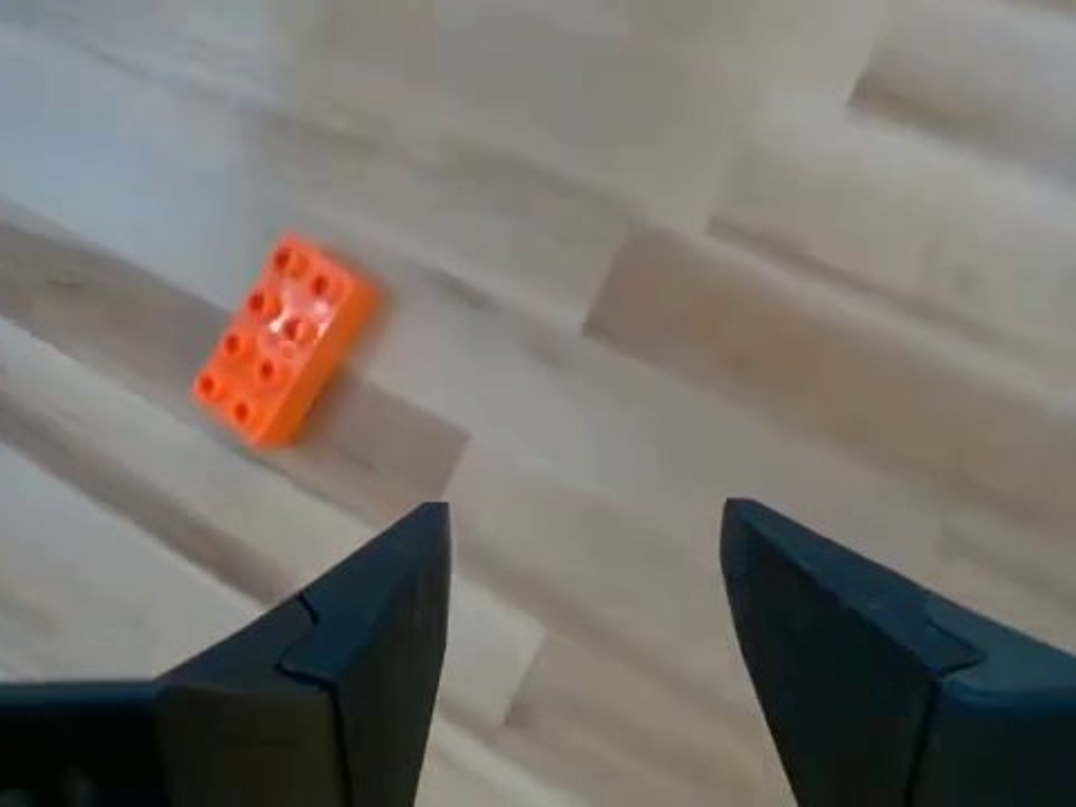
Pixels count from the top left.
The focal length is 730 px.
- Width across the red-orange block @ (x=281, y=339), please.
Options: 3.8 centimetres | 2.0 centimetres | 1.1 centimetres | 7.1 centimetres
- 3.8 centimetres
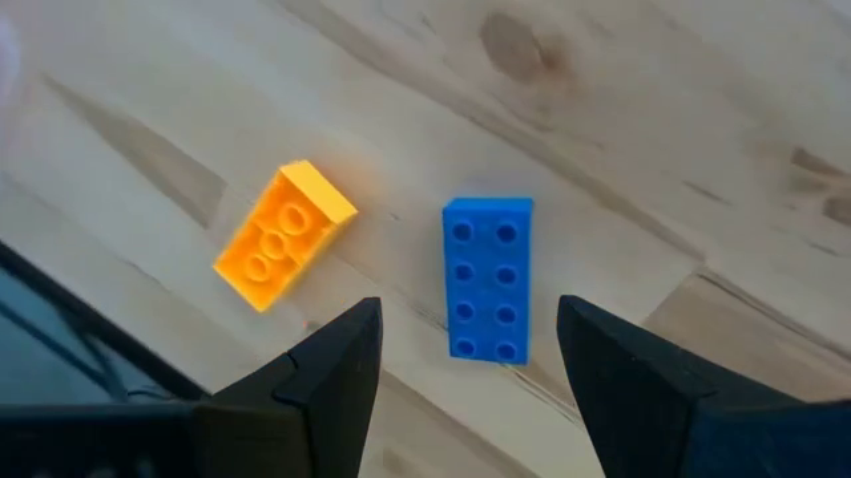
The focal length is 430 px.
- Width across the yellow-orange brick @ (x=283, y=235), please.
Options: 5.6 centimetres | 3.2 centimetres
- 3.2 centimetres
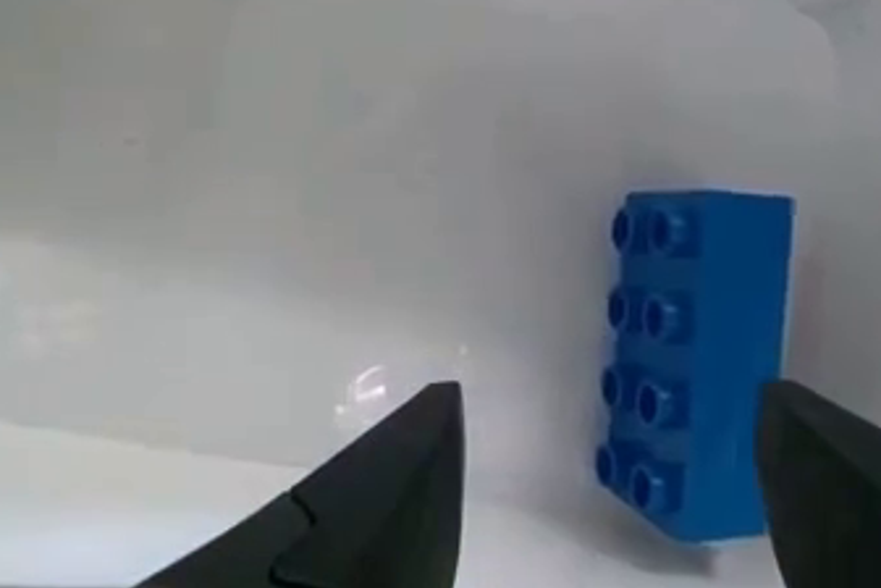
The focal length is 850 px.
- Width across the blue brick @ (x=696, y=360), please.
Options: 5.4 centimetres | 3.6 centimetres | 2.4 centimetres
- 3.6 centimetres
